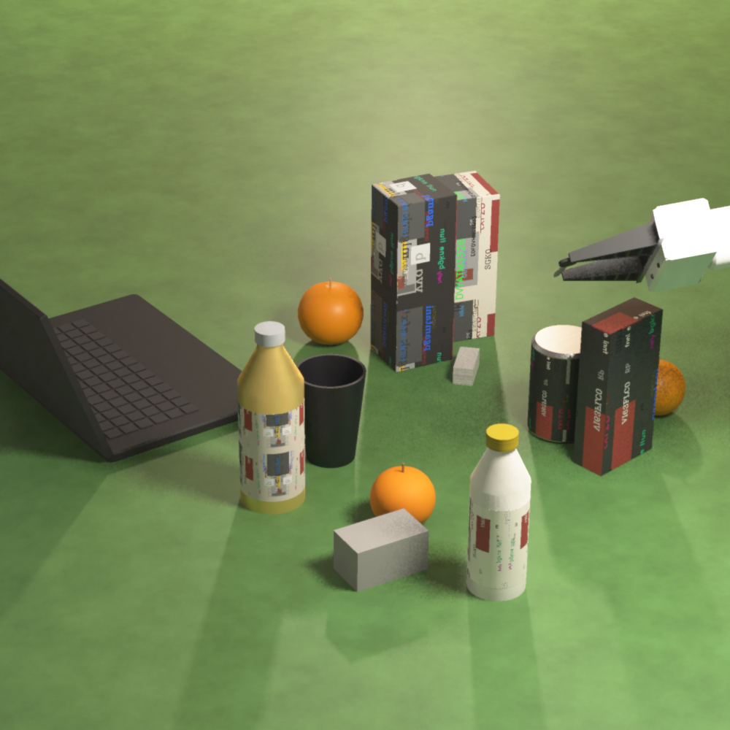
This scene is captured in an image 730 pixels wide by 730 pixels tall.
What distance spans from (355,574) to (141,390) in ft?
1.44

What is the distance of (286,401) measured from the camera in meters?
2.08

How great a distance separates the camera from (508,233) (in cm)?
273.4

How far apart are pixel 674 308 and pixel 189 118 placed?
879 millimetres

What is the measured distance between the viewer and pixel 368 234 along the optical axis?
2727 millimetres

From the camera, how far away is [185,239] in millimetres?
2710

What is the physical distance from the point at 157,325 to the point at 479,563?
643 millimetres

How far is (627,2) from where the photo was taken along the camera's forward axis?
139.91 inches

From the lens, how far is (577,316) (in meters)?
2.52

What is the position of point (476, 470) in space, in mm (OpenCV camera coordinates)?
(104, 99, 1961)

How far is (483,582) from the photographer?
1.99 m

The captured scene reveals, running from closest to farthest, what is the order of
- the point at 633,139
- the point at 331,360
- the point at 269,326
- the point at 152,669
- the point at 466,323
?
the point at 152,669 → the point at 269,326 → the point at 331,360 → the point at 466,323 → the point at 633,139

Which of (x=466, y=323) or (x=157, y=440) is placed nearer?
(x=157, y=440)

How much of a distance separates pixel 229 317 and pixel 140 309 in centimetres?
10.7

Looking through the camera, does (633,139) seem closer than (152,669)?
No

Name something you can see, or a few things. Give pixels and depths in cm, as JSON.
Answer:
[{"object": "box", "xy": [412, 271], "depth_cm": 234.7}, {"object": "block", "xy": [466, 366], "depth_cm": 236.9}]

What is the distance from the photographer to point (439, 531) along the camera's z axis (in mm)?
2106

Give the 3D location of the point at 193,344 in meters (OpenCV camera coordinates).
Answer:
(-0.199, -0.024, 2.431)
